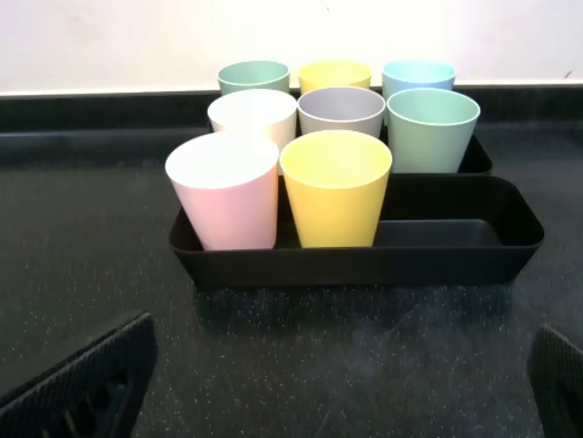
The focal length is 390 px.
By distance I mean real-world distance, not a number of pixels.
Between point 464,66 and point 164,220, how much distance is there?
0.374 meters

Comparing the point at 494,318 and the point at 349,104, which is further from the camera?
the point at 349,104

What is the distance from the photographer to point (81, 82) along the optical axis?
1.634ft

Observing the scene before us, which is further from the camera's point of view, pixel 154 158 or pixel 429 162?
pixel 154 158

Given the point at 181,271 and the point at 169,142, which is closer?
the point at 181,271

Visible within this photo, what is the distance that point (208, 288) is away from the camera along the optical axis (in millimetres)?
304

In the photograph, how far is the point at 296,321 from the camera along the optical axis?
0.897 feet

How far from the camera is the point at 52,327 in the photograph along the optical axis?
0.286 meters

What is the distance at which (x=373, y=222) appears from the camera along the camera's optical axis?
0.899 feet

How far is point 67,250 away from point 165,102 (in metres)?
0.219

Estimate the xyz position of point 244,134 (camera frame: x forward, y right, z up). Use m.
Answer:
(0.295, -0.034, 0.062)

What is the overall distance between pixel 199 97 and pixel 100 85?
0.418ft

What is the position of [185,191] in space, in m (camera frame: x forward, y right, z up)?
(0.254, -0.066, 0.017)

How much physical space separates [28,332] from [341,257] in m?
0.223

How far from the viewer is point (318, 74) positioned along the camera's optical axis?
41.1cm

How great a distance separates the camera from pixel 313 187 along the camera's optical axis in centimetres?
24.1

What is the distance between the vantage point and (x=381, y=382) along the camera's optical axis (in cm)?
23.3

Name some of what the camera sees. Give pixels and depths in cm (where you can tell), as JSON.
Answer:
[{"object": "pink cup", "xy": [225, 189], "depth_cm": 24.5}, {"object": "yellow cup", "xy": [335, 184]}]
